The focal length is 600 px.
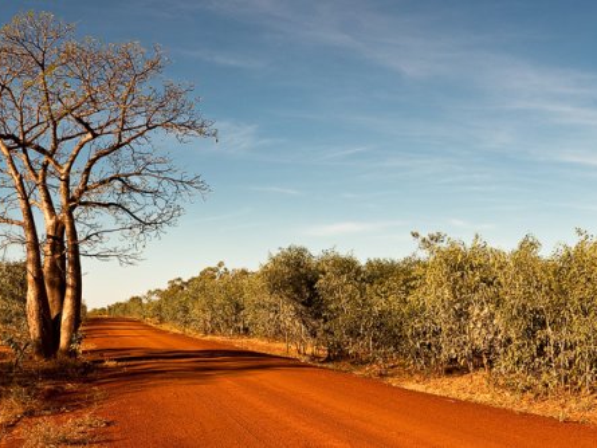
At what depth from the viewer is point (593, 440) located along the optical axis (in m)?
11.0

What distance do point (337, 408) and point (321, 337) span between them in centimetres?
1575

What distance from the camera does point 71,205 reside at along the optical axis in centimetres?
2285

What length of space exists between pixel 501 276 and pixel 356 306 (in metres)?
9.53

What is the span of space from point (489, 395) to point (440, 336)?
3195 millimetres

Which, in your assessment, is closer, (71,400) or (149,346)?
(71,400)

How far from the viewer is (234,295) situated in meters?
51.1

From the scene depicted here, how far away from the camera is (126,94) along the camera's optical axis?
2251 centimetres

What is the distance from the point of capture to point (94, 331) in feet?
190

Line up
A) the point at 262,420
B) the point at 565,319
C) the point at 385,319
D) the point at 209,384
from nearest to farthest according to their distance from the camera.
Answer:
the point at 262,420 < the point at 565,319 < the point at 209,384 < the point at 385,319

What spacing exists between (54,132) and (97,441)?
15006 millimetres

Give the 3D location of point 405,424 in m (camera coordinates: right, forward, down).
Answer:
(2.24, 12.27, 4.17)

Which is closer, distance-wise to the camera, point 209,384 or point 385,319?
point 209,384

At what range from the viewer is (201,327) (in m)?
60.8

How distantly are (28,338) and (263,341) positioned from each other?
24.2 m

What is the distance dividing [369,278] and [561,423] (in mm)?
18516

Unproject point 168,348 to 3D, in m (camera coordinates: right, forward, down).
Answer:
(-7.42, 34.47, 7.12)

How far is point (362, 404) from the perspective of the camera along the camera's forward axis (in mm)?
14639

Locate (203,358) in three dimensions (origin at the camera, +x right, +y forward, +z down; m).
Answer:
(-4.23, 26.84, 6.04)

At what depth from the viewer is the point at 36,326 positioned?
2167cm

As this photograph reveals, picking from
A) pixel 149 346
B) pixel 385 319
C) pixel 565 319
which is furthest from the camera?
pixel 149 346

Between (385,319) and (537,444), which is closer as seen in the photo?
(537,444)

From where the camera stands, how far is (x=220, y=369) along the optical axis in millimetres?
22077
